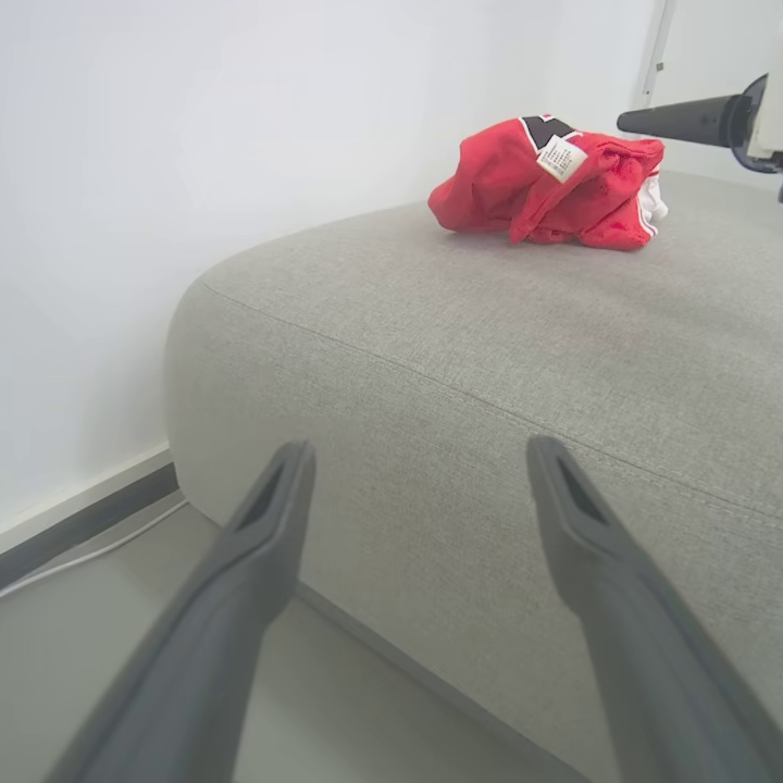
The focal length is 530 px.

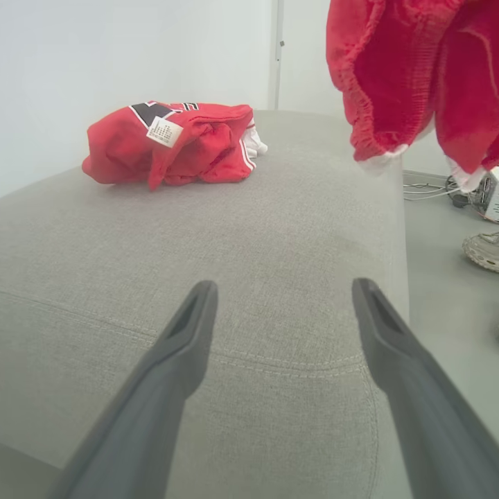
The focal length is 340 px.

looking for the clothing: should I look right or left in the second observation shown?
Left.
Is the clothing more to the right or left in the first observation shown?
Right.
